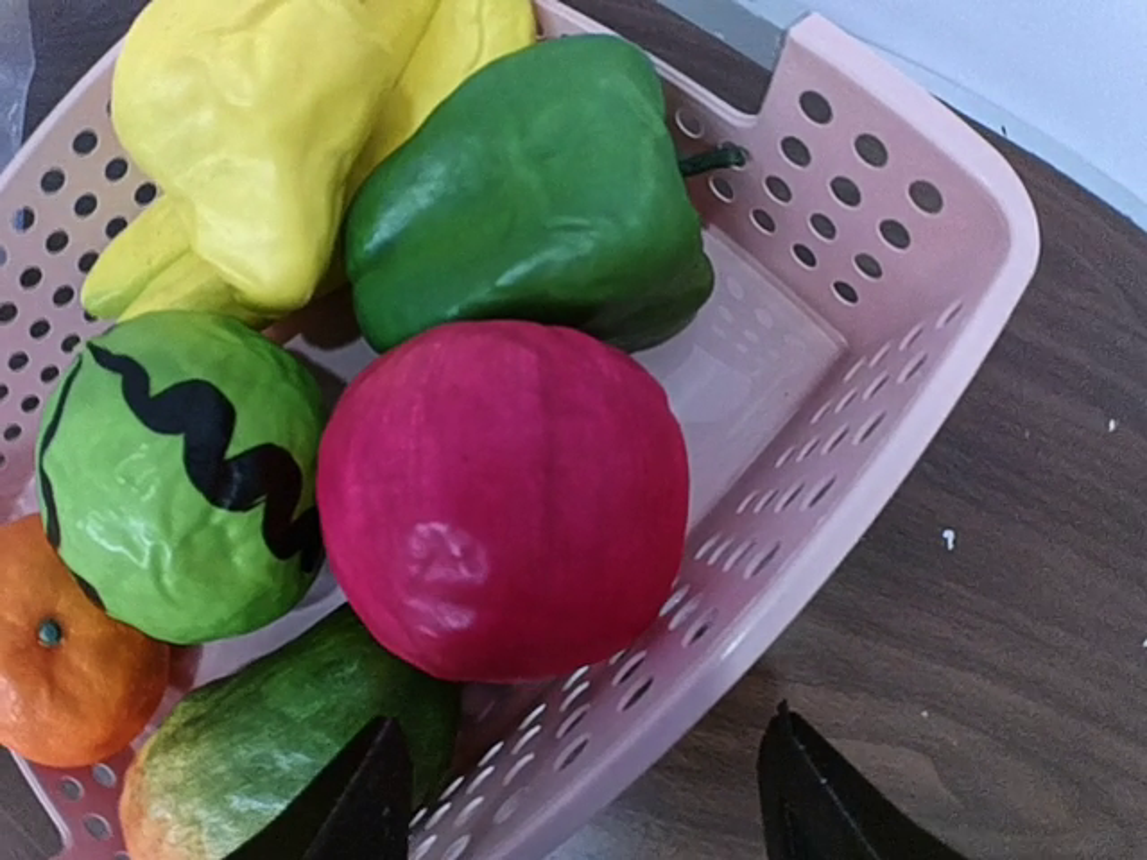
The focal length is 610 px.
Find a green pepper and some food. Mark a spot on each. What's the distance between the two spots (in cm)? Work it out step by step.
Green pepper: pixel (534, 205), depth ≈ 11.3 cm
Food: pixel (504, 470), depth ≈ 9.2 cm
Gap in the image plane ≈ 5.0 cm
Depth gap = 11.3 − 9.2 = 2.1 cm
Distance = √(gap in the image plane² + depth gap²) = √(5.0² + 2.1²) = 5.4 cm
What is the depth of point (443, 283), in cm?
11.6
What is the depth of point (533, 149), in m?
0.114
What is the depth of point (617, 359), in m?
0.109
